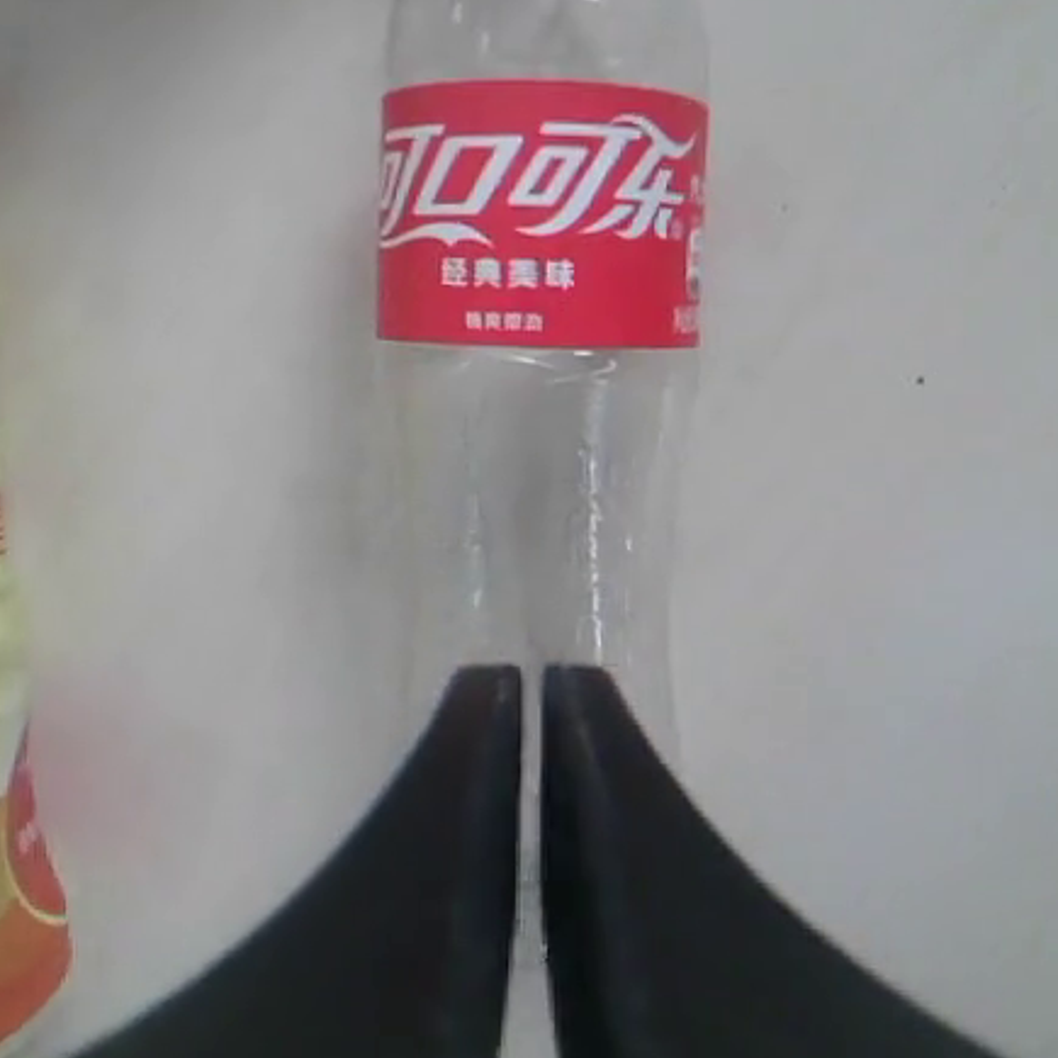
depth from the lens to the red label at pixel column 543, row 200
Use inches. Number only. 7.8
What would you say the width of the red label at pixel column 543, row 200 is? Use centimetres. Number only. 5.8
